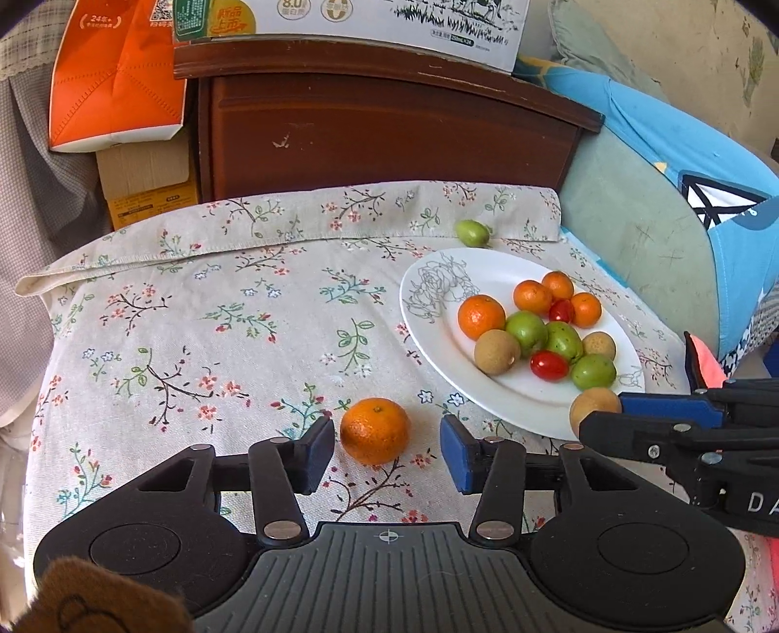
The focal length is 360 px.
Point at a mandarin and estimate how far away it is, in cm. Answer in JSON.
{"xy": [375, 430], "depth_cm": 15.9}
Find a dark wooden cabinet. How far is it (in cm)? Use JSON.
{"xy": [389, 131], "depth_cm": 30.7}
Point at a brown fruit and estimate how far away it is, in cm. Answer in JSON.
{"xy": [591, 406], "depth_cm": 14.1}
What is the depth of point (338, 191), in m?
0.305
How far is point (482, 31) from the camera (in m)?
0.291
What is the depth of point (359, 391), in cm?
20.3
